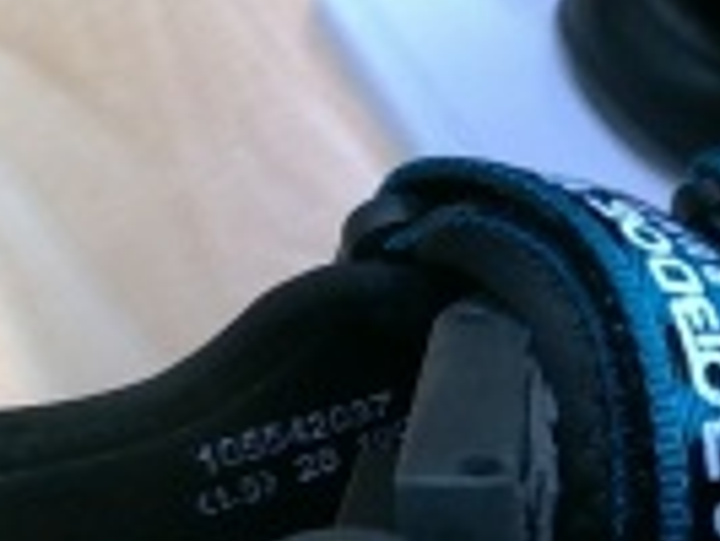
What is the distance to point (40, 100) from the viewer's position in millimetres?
250

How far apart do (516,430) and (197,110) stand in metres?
0.186

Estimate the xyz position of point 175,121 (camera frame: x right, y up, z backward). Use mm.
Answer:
(-36, 30, -250)

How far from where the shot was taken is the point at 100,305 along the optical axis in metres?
0.221

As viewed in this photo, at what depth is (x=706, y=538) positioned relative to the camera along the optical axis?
0.078m

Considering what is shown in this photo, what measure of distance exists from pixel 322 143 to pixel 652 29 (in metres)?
0.071

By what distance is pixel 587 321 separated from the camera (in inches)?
3.38

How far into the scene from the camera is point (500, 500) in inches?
2.71

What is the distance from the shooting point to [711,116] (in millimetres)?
227

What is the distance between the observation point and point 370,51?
253 millimetres

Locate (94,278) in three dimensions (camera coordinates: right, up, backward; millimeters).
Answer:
(-46, -2, -225)

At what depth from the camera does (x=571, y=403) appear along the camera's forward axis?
3.32 inches

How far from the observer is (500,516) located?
0.069 m

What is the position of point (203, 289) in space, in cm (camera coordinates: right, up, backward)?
(-2.7, -0.4, -22.4)
